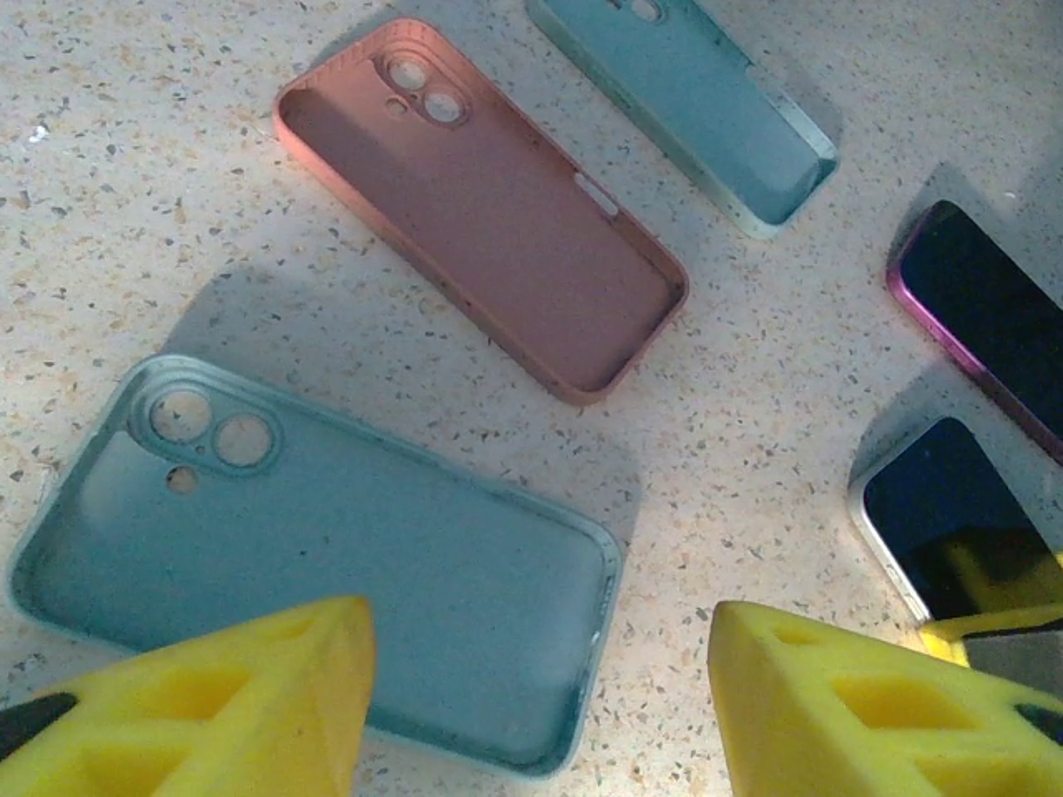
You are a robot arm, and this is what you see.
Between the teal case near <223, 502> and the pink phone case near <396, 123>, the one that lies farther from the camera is the pink phone case.
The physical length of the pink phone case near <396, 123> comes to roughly 15.1cm.
